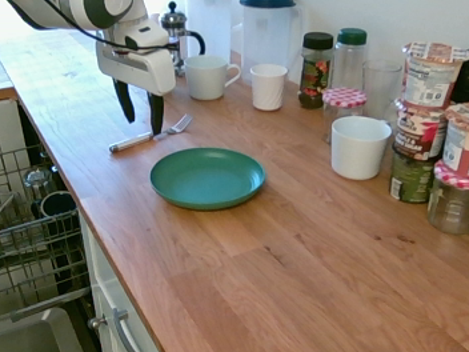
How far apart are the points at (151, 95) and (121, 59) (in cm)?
8.8
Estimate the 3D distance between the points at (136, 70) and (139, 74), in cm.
0.9
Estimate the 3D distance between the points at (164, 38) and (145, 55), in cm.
4.5
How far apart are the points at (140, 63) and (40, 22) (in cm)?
17.5
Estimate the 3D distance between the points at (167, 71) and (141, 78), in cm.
5.7
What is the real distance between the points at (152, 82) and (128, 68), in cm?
7.2
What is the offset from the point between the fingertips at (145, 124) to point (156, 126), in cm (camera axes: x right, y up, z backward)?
2.7, -1.0, 4.5
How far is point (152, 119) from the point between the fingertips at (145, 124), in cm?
5.7
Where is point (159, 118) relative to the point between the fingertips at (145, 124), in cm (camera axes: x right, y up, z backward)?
3.3, 0.4, 5.2
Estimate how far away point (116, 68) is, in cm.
97.5
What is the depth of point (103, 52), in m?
0.986
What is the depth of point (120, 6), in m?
0.807
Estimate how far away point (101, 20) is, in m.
0.789
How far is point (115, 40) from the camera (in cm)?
88.8
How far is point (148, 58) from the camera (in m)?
0.871
